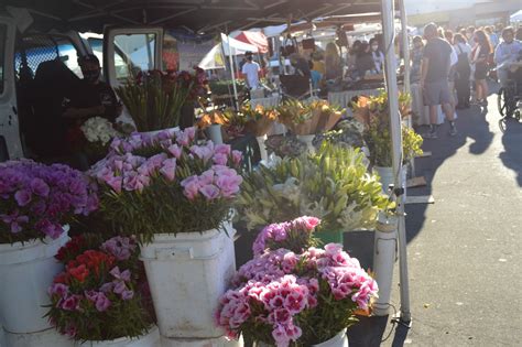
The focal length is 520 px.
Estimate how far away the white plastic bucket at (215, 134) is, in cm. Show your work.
Opposite edges: (214, 124), (215, 143)
Real size ≈ 16.1 cm
Apparent size = sqrt((215 - 214)^2 + (143 - 124)^2) = 19 px
Distance = focal length * real size / apparent size = 520 * 16.1 / 19 = 440.6 cm
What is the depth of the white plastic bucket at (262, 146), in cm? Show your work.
Opposite edges: (260, 135), (266, 160)
Real size ≈ 27.5 cm
Apparent size = sqrt((266 - 260)^2 + (160 - 135)^2) = 26 px
Distance = focal length * real size / apparent size = 520 * 27.5 / 26 = 550.0 cm
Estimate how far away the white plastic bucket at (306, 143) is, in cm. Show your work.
Opposite edges: (296, 136), (314, 136)
Real size ≈ 17.9 cm
Apparent size = 314 - 296 = 18 px
Distance = focal length * real size / apparent size = 520 * 17.9 / 18 = 517.1 cm
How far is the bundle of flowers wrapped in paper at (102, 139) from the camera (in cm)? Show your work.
Opposite edges: (112, 122), (88, 153)
Real size ≈ 28.3 cm
Apparent size = sqrt((112 - 88)^2 + (153 - 122)^2) = 39 px
Distance = focal length * real size / apparent size = 520 * 28.3 / 39 = 377.3 cm
